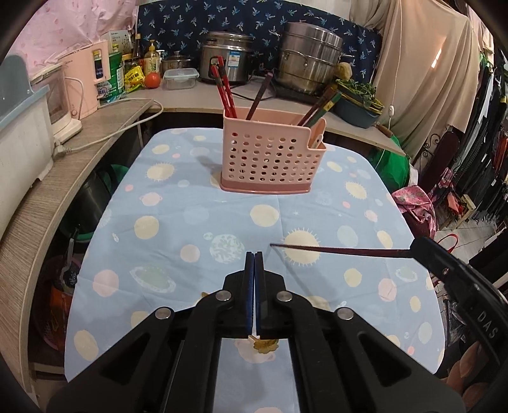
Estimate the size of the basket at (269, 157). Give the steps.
Real size ≈ 15.8 cm
Edges: (271, 194), (276, 110)
Apparent size = √((276 - 271)² + (194 - 110)²) = 84 px
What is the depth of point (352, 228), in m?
0.344
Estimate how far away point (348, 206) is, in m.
0.383
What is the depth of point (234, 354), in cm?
18.5
